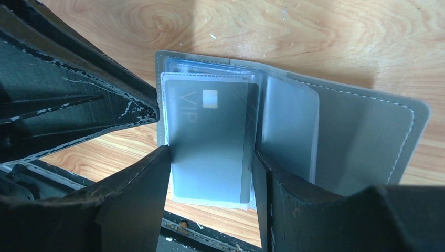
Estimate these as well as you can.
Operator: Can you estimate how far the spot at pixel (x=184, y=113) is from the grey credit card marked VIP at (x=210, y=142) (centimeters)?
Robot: About 2.4 cm apart.
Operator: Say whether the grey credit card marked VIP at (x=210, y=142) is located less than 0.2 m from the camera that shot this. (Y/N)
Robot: Y
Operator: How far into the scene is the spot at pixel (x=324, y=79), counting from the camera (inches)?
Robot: Approximately 5.1 in.
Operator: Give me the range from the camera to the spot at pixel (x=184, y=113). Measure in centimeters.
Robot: That's 13.6 cm.
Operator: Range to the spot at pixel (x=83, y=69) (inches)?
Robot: Around 4.1 in.
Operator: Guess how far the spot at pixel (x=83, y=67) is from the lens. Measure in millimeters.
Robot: Roughly 104 mm.
